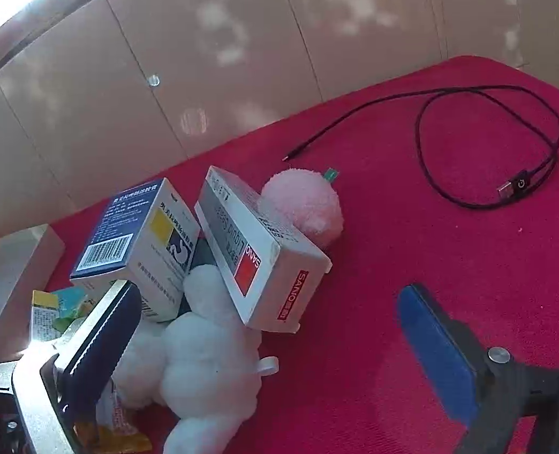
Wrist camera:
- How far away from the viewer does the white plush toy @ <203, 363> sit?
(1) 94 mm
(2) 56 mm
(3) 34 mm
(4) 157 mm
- (4)
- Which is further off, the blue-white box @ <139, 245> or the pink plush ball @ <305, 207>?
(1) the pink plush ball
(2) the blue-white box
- (1)
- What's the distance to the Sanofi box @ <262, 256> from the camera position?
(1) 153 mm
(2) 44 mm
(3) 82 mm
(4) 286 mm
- (1)
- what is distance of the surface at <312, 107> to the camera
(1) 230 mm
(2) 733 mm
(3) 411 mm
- (3)
